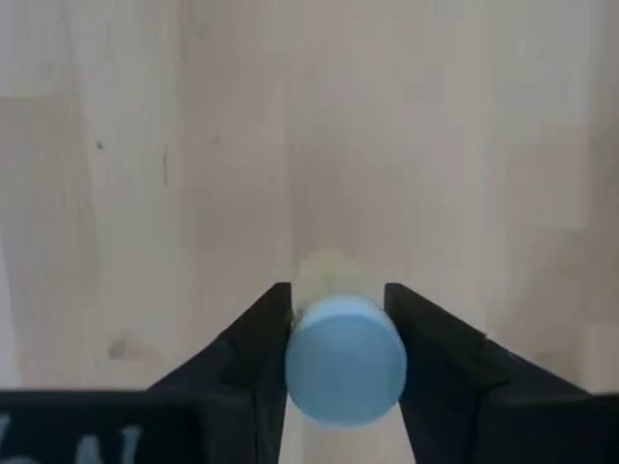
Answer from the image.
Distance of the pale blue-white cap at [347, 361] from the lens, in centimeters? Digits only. 8.5
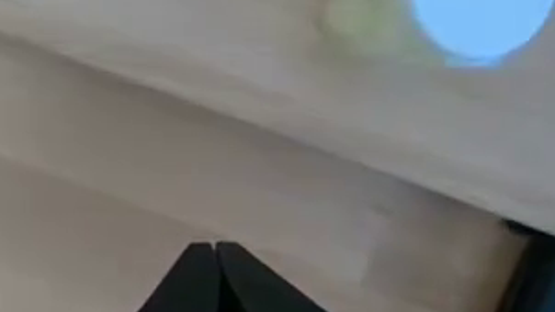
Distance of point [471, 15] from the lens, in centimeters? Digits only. 11.1
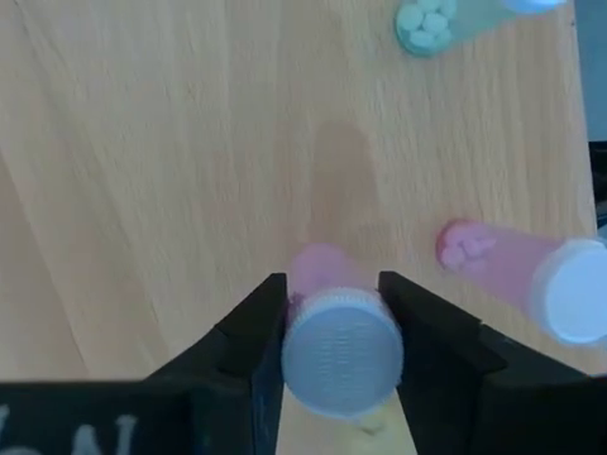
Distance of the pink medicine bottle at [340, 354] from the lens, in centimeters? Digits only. 8.3
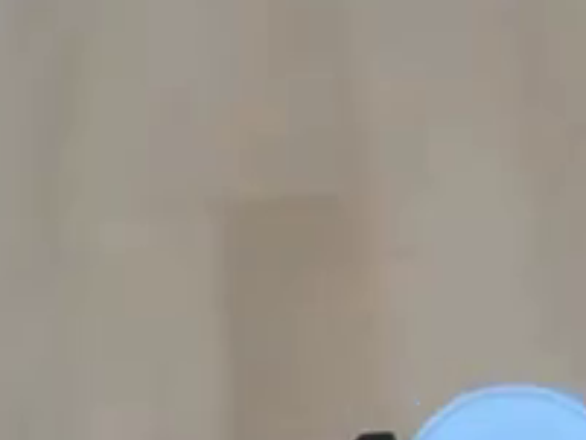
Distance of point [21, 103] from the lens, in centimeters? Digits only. 32.9
